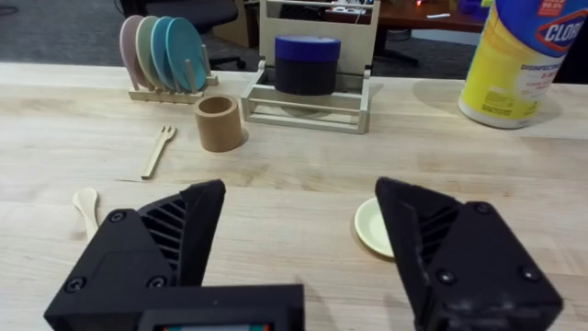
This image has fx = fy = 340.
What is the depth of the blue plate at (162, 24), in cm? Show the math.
Actual span ≈ 9.4 cm
Edge pixels: (161, 18), (163, 82)
Apparent span = √((163 − 161)² + (82 − 18)²) = 64 px
Distance from the camera = focal length × actual span ÷ apparent span = 340 × 9.4 ÷ 64 = 49.9 cm
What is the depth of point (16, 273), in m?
0.316
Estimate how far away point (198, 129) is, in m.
0.453
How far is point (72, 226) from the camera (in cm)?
35.9
